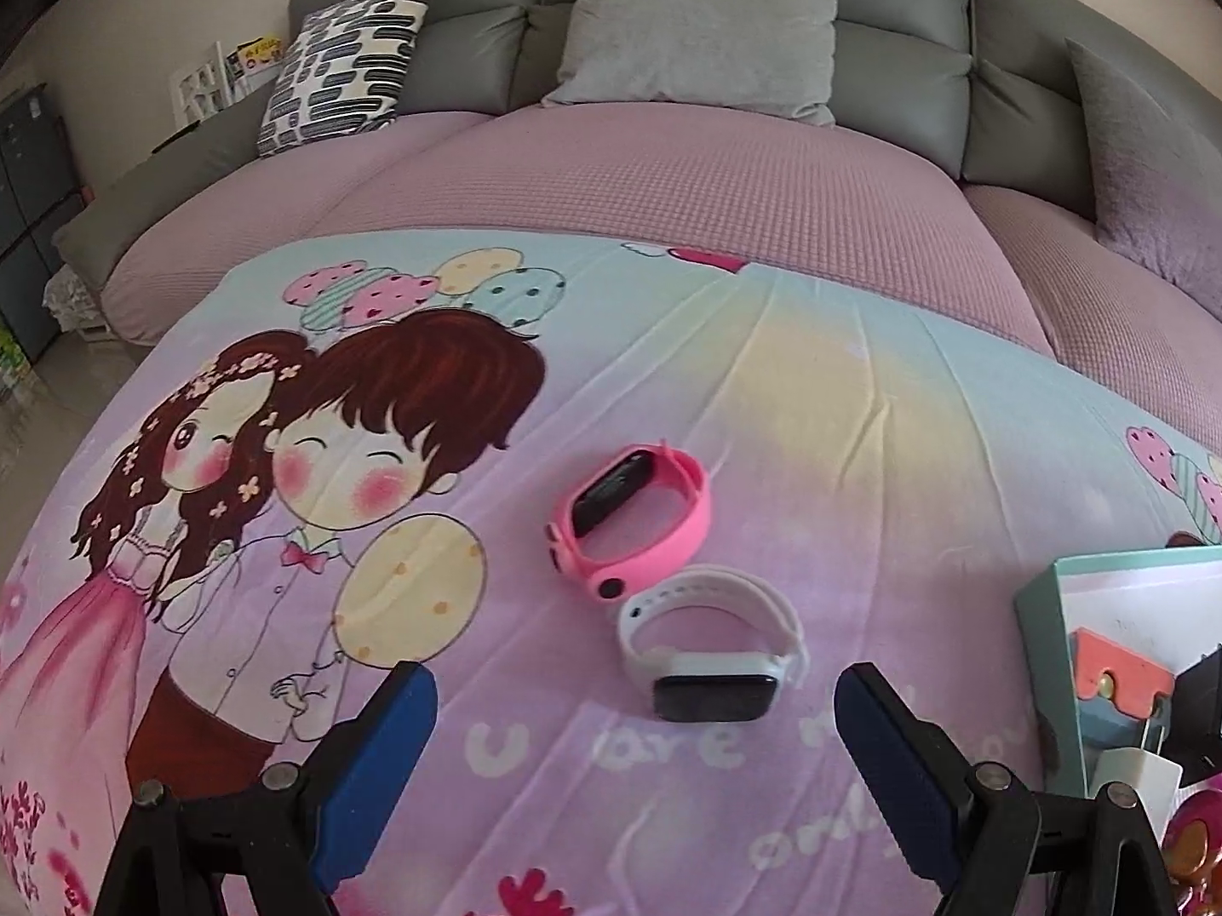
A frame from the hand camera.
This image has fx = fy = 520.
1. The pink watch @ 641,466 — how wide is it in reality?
Around 59 millimeters across.
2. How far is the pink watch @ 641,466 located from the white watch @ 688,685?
I get 87 millimeters.
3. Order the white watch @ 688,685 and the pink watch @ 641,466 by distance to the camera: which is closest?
The white watch is in front.
